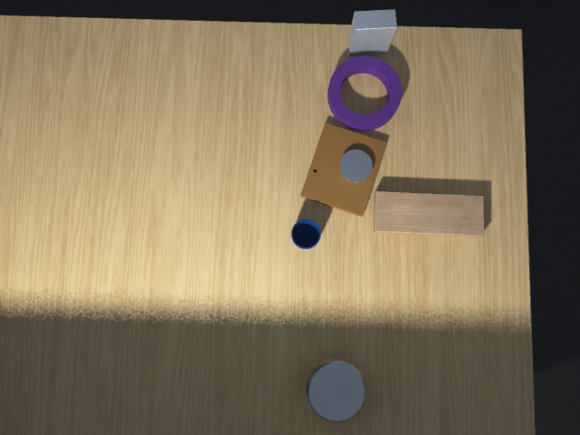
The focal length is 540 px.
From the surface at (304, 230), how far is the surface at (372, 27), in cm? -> 30.7
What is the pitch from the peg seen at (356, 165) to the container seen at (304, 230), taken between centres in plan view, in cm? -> 12.9
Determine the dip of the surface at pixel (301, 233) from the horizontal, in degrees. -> 0
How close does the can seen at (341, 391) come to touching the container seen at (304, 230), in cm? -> 16.0
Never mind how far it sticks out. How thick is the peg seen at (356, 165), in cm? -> 4.9
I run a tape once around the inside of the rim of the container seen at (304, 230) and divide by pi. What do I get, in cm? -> 4.0
